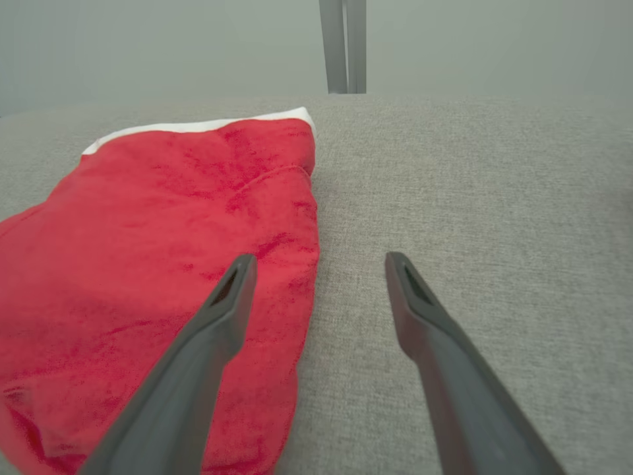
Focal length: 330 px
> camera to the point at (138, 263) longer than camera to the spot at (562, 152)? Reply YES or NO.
NO.
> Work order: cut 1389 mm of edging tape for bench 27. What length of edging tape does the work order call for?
The work order calls for 1389 mm of edging tape.
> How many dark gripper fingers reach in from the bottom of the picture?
There are two gripper fingers.
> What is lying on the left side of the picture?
A red piece of fabric
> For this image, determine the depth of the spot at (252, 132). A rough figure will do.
18 cm.
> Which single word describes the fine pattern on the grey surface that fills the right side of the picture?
Speckled
